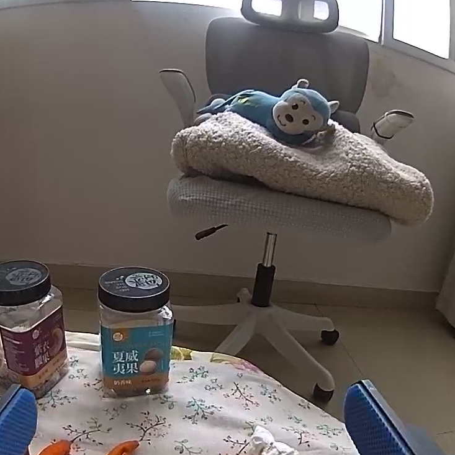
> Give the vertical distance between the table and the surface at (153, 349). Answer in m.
0.079 m.
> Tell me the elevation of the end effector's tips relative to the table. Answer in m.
0.271 m.
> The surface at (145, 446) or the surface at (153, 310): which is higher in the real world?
The surface at (153, 310).
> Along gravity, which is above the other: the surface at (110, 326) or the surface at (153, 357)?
The surface at (110, 326).
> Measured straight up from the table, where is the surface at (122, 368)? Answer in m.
0.050 m.
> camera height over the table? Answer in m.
0.354 m.
